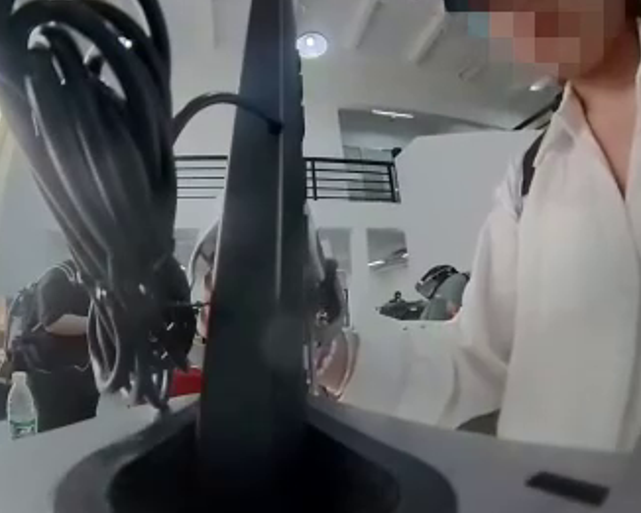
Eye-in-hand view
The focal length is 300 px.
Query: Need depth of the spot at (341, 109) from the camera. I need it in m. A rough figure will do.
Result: 5.66 m.
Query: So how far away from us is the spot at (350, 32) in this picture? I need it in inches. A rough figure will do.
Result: 206 in.
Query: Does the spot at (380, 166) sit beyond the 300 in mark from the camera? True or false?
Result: False.
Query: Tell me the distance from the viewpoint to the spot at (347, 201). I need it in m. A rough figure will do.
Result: 5.13 m.
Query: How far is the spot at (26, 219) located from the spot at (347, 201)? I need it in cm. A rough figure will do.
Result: 519 cm.
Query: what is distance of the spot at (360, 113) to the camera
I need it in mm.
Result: 5908 mm.
